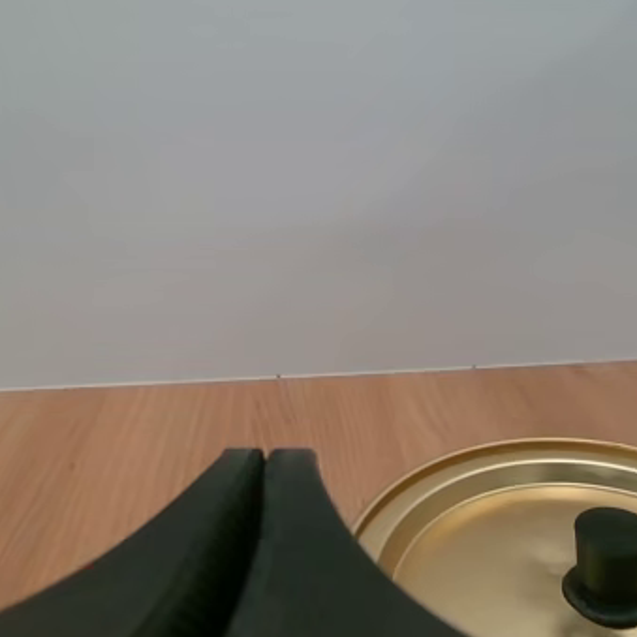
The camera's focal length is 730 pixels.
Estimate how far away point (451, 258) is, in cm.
48.4
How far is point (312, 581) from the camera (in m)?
0.07
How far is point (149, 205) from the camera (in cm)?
45.7
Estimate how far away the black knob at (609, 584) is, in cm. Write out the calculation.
True span ≈ 3.3 cm
Edges: (609, 508), (609, 626)
Apparent span = 626 − 508 = 118 px
Depth = focal length × true span ÷ apparent span = 730 × 3.3 ÷ 118 = 20.4 cm
